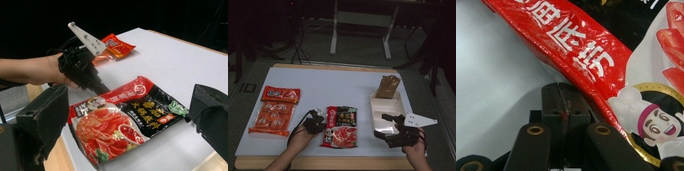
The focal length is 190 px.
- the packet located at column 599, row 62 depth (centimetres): 8.9
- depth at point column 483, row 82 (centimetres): 11.0
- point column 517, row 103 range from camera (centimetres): 11.1
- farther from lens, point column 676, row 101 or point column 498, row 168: point column 676, row 101
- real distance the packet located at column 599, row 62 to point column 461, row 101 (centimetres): 7.9
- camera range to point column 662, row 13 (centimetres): 12.0
